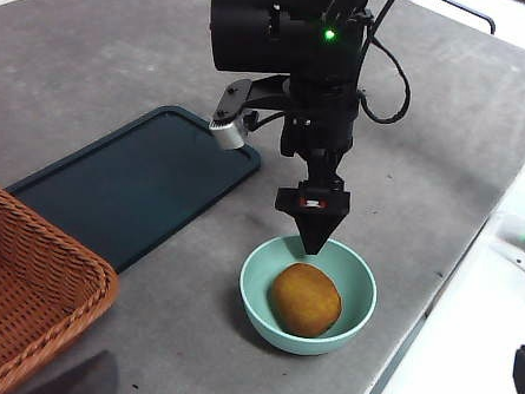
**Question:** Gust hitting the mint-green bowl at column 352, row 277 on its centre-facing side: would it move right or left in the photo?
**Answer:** right

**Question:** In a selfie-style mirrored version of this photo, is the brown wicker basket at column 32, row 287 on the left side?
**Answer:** no

